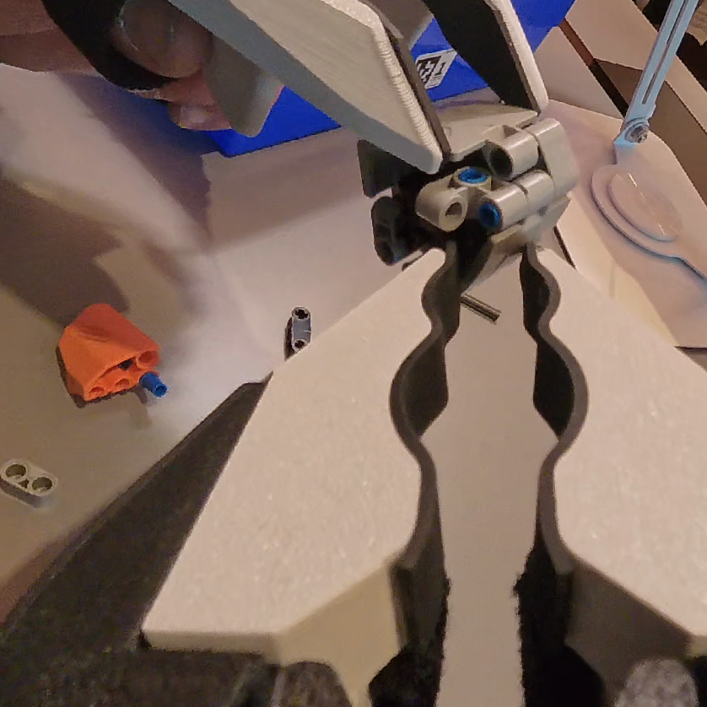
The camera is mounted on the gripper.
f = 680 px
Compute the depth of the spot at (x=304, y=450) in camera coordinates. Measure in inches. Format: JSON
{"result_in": 3}
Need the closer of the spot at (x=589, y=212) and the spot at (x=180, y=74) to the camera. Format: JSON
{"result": "spot at (x=180, y=74)"}
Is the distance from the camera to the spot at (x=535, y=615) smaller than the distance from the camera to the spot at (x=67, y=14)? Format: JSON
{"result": false}
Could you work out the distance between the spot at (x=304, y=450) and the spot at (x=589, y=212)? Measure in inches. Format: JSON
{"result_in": 15}
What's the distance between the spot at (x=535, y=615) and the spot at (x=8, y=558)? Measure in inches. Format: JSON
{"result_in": 7}
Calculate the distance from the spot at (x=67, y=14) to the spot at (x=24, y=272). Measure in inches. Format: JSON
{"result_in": 5}
